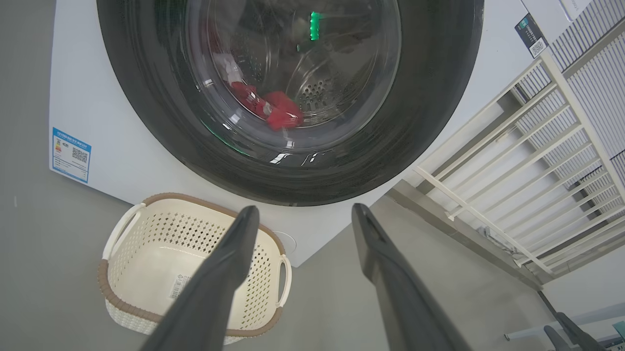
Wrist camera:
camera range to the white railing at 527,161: 1.38 m.
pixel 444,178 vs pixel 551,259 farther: Pixel 551,259.
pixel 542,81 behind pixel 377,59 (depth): 0.78 m.
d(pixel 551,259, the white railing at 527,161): 1.17 m.
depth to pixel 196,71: 0.37 m.
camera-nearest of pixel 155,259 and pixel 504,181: Pixel 155,259.
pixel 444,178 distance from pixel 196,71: 1.56 m.
